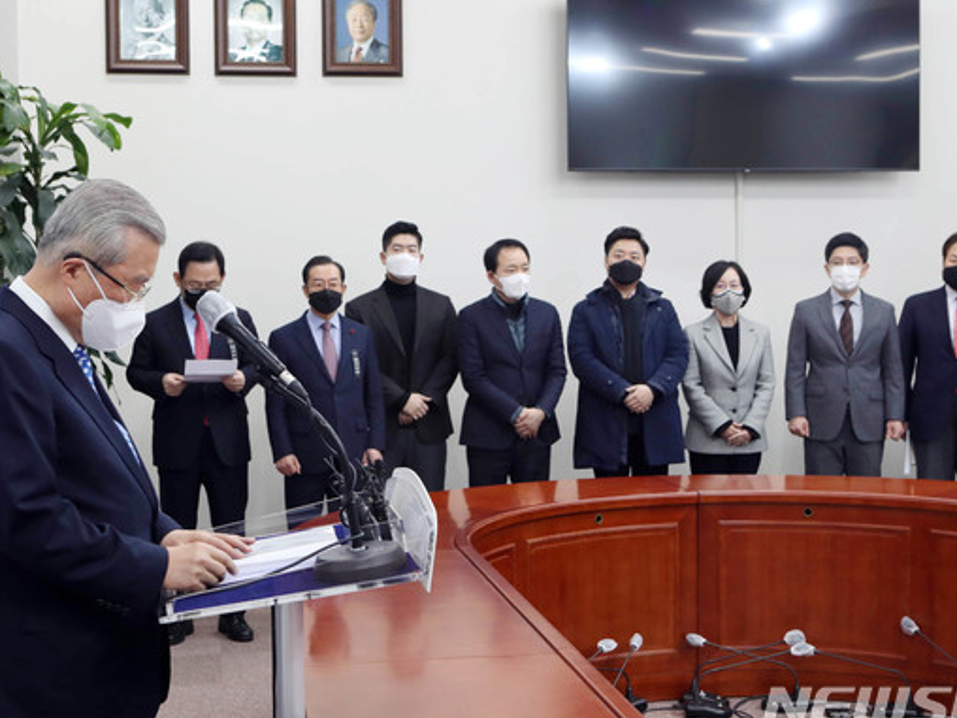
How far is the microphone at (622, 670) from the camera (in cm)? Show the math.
Opposite edges: (640, 633), (628, 700)
Physical size across the view ≈ 21.0 cm
Size in pixels = √((640 − 628)² + (700 − 633)²) = 68 px
Focal length ≈ 1040 px
Distance from the camera = focal length × physical size ÷ size in pixels = 1040 × 21.0 ÷ 68 = 321.2 cm
